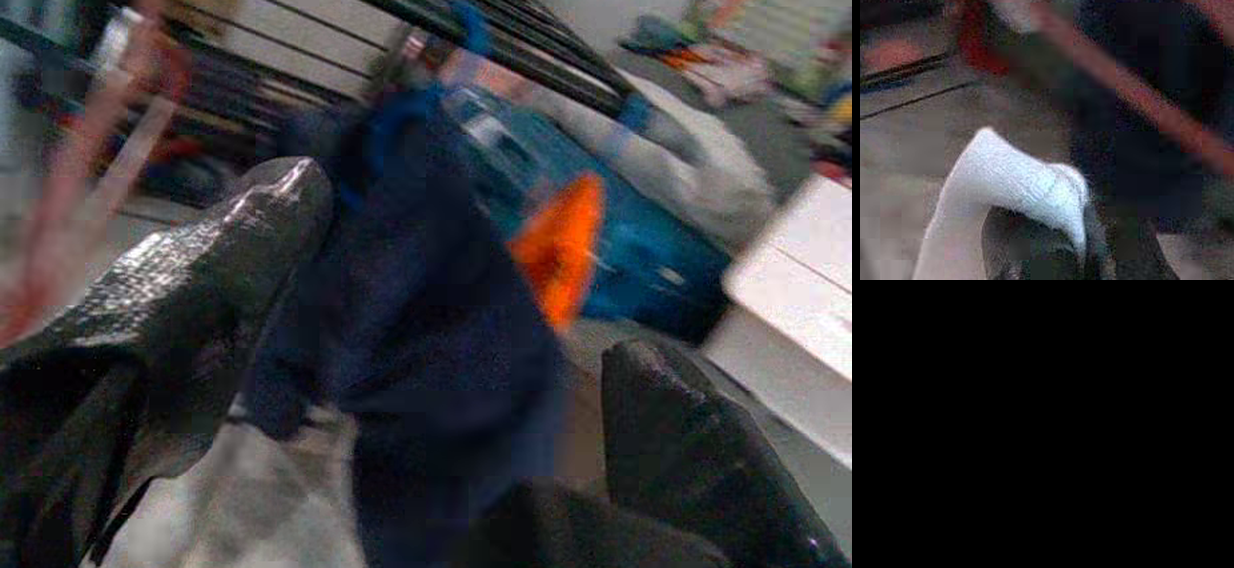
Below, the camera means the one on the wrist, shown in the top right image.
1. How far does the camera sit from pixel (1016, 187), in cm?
around 8.5 centimeters
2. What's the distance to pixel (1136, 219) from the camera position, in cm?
around 7.9 centimeters
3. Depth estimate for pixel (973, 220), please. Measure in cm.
around 9.4 centimeters
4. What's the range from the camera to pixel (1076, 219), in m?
around 0.082 meters
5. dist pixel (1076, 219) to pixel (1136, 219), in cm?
around 0.9 centimeters
